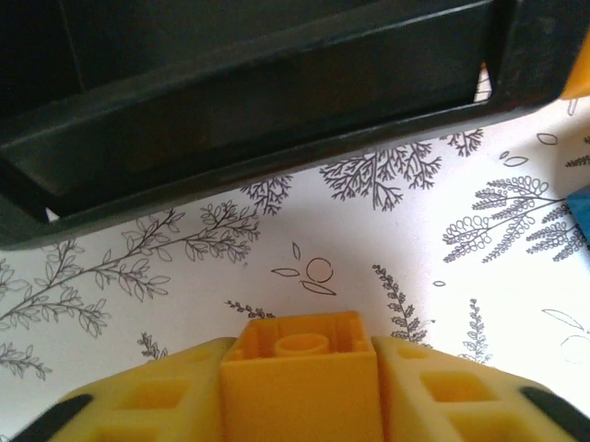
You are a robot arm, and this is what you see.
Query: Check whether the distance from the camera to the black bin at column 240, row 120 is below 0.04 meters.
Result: no
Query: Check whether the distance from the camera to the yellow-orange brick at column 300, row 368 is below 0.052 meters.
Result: no
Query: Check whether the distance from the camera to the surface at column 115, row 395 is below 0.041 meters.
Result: no
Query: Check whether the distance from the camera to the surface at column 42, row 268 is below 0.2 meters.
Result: yes
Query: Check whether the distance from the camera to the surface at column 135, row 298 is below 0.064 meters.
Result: no
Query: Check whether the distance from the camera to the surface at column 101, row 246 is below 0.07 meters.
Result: no
